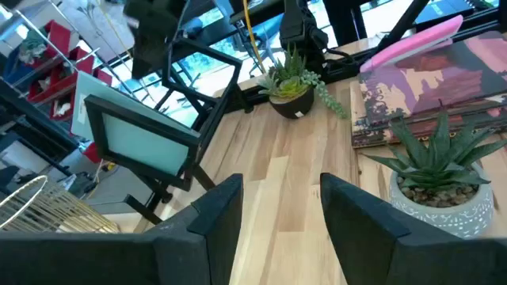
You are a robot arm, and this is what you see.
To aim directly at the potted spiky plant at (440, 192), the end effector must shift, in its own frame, down.
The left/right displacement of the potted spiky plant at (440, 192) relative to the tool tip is 0.194 metres right.
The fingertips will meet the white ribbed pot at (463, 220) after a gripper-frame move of 0.202 metres right, 0.106 metres down and 0.122 metres forward.
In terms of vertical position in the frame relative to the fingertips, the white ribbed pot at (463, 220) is further down.
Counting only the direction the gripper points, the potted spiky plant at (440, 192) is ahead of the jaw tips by 0.150 metres.
